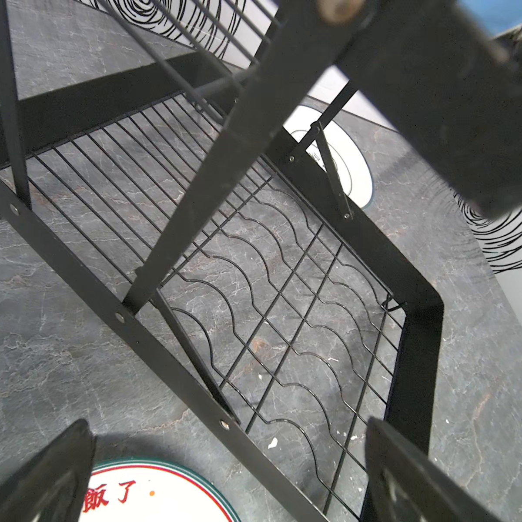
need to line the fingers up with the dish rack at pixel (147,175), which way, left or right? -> I'd say left.
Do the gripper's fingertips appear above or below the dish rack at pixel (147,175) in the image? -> The gripper's fingertips appear below the dish rack at pixel (147,175) in the image.
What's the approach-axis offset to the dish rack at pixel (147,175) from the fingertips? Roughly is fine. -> 26 centimeters ahead.
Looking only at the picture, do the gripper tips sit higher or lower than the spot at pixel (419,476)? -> In the picture, the gripper tips appear higher than the spot at pixel (419,476).
